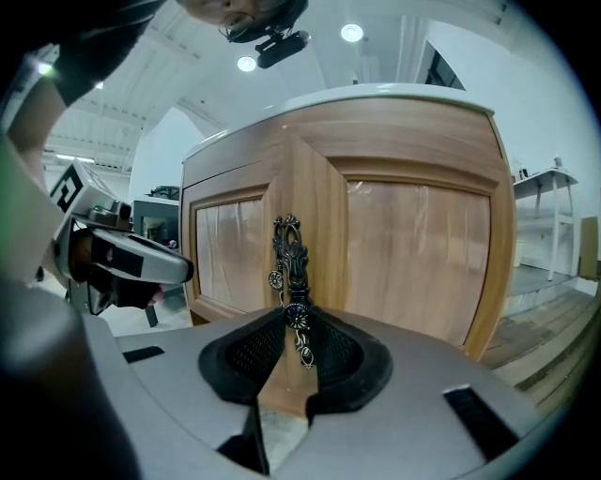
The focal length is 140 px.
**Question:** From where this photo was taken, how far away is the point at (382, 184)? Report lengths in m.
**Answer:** From where the picture was taken, the point at (382, 184) is about 0.132 m away.

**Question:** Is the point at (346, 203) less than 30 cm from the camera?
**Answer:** Yes.

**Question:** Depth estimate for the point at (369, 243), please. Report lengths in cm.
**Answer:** The point at (369, 243) is at a depth of 13.9 cm.

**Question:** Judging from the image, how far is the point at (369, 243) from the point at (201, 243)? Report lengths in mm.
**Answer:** Measured in 3D, the distance from the point at (369, 243) to the point at (201, 243) is 285 mm.

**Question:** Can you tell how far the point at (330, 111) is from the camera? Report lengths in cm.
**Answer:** From the lens, the point at (330, 111) is about 14.0 cm away.

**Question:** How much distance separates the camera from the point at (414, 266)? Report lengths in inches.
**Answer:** From the viewpoint of this photo, the point at (414, 266) is 4.8 in away.

